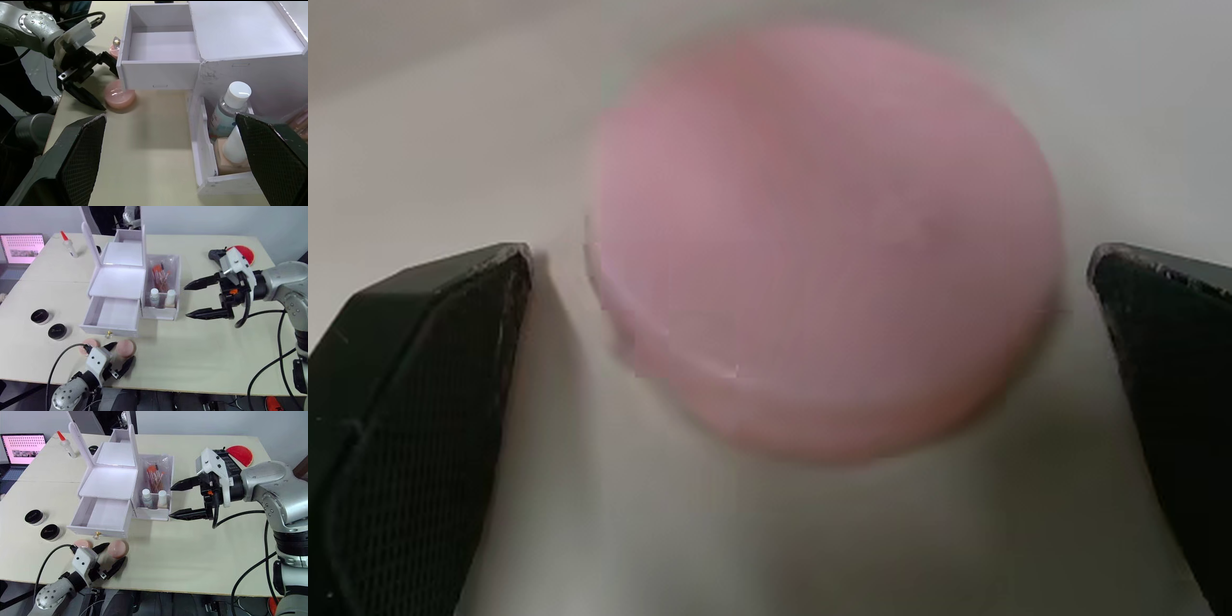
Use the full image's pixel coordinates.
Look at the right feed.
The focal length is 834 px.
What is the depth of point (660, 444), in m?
0.091
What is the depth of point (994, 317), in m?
0.084
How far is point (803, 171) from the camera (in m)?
0.092
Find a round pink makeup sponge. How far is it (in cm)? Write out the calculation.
Location: (826, 237)
Endpoints: (589, 224), (1063, 263)
Size in pixels = √((1063 − 589)² + (263 − 224)²) = 476 px
True size ≈ 5.2 cm
Distance from the camera = focal length × true size ÷ size in pixels = 834 × 5.2 ÷ 476 = 9.1 cm
